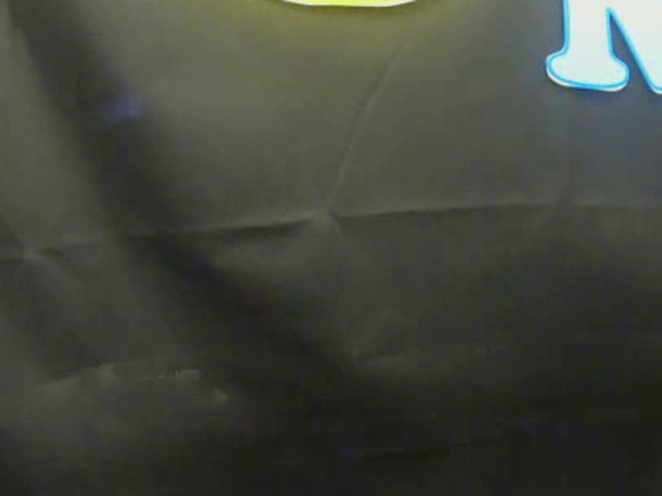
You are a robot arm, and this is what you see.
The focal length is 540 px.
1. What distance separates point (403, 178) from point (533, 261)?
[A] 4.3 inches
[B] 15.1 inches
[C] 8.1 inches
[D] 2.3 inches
[C] 8.1 inches
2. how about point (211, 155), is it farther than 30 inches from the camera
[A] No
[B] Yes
[A] No
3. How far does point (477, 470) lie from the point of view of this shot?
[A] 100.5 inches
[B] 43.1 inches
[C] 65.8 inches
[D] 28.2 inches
[D] 28.2 inches
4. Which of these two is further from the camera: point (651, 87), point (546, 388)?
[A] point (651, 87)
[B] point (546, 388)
[B] point (546, 388)
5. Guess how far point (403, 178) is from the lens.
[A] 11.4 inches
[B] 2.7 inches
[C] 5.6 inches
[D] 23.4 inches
[D] 23.4 inches
